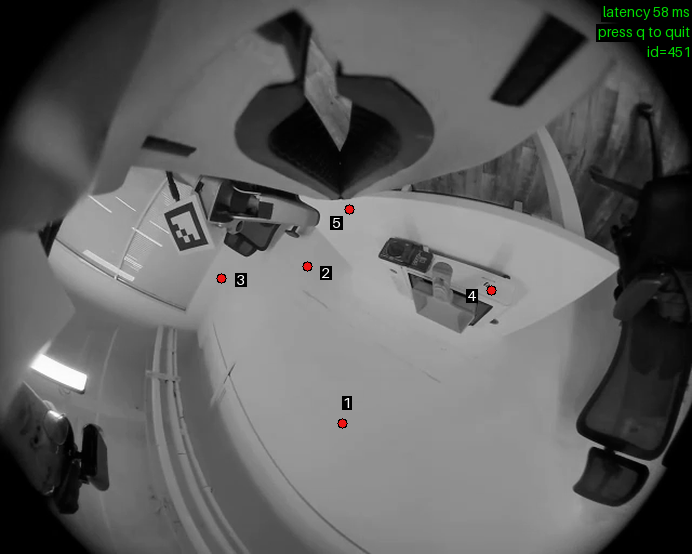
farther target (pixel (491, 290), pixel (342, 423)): pixel (342, 423)
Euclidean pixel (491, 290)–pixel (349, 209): 404 millimetres
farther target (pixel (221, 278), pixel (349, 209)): pixel (221, 278)
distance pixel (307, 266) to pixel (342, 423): 1068 millimetres
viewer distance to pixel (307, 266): 1265 millimetres
